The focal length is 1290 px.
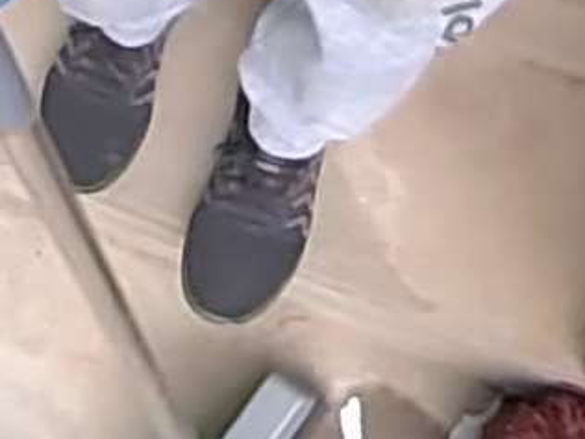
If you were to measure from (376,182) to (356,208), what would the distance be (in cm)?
3.6

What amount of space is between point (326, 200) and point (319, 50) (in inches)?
11.44

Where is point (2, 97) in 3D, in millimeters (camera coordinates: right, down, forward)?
(-124, -53, 546)

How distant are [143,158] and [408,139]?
0.23 metres

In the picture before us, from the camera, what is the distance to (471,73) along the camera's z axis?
1208 mm

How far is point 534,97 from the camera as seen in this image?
1201 millimetres

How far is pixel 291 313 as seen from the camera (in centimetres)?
131.6

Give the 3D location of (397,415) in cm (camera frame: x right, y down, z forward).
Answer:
(10.1, 19.6, 132.8)

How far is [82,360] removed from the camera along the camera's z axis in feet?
4.14

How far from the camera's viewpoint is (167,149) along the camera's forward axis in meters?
1.16

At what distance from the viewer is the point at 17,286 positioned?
51.35 inches

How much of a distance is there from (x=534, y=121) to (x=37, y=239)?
495 millimetres

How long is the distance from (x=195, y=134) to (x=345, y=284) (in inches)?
7.51

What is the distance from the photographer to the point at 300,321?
1319 mm

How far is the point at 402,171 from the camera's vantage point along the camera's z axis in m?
1.17

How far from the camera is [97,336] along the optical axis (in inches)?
49.60

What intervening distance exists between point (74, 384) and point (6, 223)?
181 mm

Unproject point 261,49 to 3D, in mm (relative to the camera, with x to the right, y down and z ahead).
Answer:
(-23, -127, 972)
